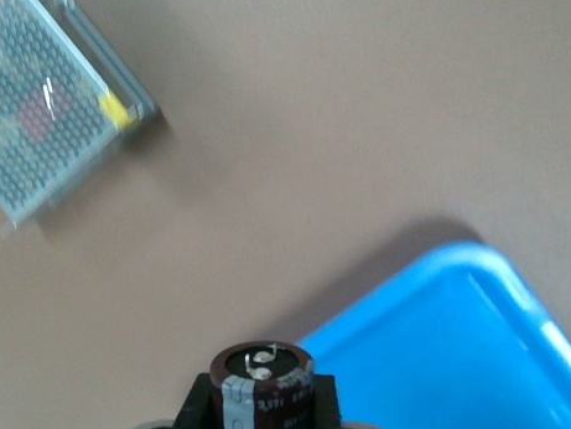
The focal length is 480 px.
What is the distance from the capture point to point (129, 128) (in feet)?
1.01

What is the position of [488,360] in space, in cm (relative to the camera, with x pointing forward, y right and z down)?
(32.5, 14.1, 10.1)

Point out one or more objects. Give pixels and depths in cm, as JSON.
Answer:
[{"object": "tray", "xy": [489, 406], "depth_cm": 33.2}]

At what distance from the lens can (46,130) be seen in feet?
0.99

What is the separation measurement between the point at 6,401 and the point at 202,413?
34.7 cm

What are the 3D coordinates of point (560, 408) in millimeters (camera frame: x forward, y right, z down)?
(325, 193, 136)

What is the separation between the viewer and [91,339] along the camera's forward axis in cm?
36.9

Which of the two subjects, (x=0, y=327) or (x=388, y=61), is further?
(x=0, y=327)

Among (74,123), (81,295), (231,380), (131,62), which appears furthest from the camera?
(81,295)

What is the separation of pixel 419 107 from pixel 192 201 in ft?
0.53

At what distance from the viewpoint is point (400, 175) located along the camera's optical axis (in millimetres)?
311

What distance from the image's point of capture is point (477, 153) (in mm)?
301

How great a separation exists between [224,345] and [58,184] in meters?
0.16

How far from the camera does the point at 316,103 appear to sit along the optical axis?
0.31 meters

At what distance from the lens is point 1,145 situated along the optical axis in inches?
12.18

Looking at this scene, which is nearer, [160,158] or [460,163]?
[460,163]

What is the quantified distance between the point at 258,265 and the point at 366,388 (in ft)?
0.39

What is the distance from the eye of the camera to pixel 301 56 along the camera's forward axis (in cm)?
30.5
